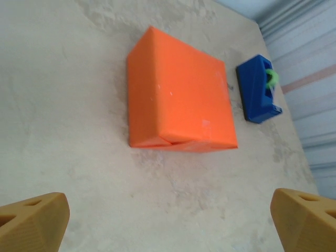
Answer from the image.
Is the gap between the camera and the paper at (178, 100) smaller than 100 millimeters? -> no
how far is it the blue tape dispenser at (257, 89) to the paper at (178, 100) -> 300 millimeters
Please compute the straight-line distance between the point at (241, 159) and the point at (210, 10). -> 396 millimeters
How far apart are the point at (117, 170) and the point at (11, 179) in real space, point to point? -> 108 millimeters
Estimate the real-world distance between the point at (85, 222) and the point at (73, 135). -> 98 millimeters
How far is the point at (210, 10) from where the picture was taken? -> 543 millimeters
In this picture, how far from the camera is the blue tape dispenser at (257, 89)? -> 476 millimeters
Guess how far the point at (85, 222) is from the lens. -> 221 millimeters
